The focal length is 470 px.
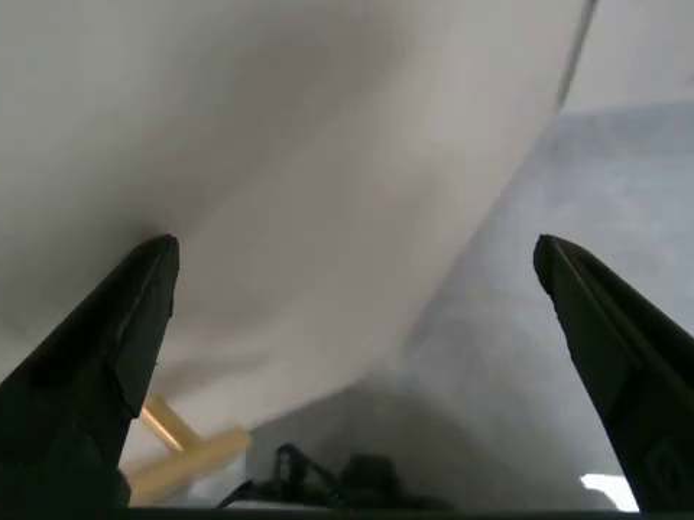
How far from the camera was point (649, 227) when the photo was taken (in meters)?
0.628

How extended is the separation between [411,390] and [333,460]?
0.163m

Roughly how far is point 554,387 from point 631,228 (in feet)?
0.764

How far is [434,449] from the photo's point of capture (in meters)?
0.685

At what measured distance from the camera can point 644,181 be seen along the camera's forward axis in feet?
2.059

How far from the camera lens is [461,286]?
0.688m

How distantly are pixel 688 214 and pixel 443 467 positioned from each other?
1.531 ft

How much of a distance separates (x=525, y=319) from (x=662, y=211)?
0.220 m

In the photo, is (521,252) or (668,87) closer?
(668,87)

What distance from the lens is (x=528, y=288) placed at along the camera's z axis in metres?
0.666

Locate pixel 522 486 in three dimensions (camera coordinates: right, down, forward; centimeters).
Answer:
(23.6, 30.6, 64.8)

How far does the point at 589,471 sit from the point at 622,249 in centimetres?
29.4

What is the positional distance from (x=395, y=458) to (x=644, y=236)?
1.501ft

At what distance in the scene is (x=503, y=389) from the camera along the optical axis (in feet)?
2.186

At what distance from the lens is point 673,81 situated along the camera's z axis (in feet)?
1.539

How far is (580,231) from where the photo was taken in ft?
2.136

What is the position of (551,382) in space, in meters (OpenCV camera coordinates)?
(0.275, 0.165, 0.651)

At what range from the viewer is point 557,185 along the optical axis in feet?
2.143

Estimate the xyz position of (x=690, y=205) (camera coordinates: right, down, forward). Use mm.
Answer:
(434, -69, 616)

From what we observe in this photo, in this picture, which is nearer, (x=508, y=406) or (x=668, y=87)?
(x=668, y=87)
